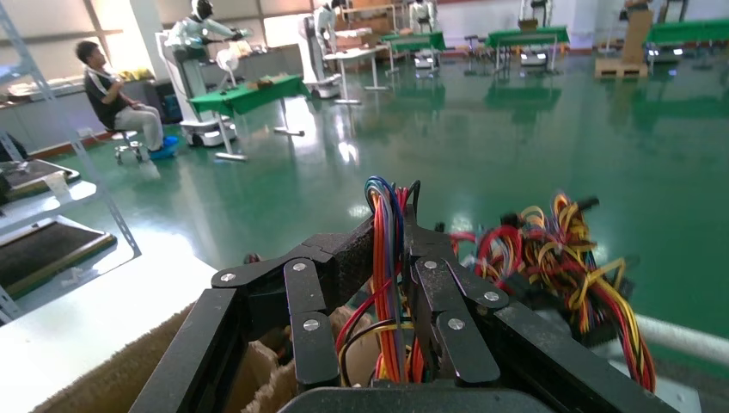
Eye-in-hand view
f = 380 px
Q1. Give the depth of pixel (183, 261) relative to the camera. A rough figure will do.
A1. 119 cm

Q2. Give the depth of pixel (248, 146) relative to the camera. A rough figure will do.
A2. 446 cm

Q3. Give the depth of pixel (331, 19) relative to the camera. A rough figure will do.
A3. 625 cm

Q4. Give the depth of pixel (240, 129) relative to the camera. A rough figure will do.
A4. 517 cm

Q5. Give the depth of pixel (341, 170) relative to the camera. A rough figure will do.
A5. 348 cm

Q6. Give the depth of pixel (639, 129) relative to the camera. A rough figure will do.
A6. 359 cm

